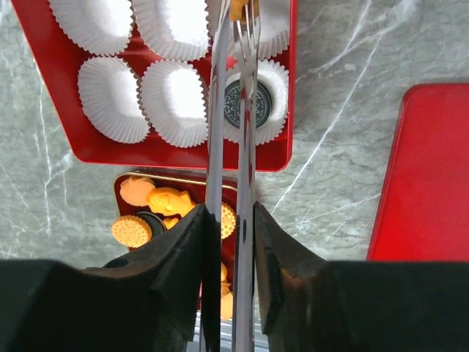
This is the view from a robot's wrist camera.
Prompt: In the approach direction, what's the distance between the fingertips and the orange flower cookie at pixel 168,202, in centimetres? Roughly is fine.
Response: approx. 10 cm

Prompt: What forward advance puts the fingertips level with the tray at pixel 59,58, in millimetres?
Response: approx. 146 mm

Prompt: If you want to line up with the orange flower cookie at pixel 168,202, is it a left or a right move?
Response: left

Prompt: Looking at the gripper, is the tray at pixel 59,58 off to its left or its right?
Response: left

